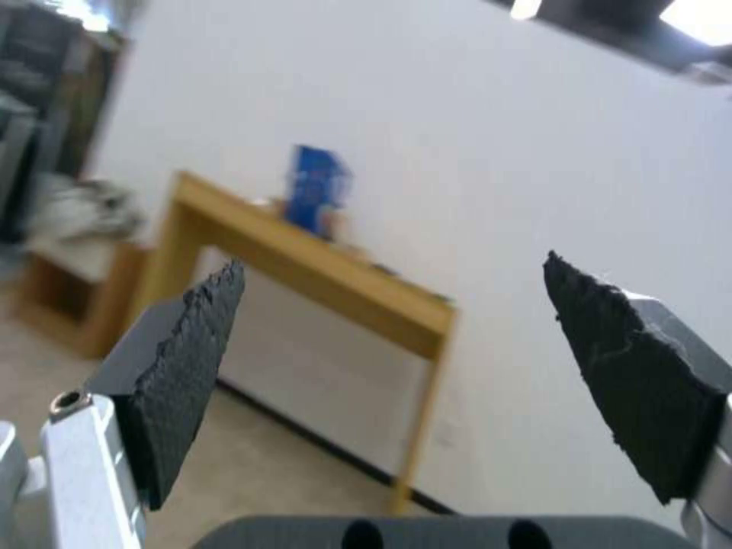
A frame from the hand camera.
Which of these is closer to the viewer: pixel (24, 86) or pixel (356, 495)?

Pixel (356, 495).

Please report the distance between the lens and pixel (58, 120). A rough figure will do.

Approximately 1.8 meters.

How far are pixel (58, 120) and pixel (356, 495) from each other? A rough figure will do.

Approximately 1.9 meters.

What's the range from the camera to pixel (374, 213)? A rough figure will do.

Approximately 1.6 meters.

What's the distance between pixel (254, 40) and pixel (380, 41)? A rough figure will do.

Approximately 0.6 meters.

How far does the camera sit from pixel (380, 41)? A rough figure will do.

Approximately 1.6 meters.

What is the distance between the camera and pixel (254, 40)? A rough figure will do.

Approximately 1.7 meters.

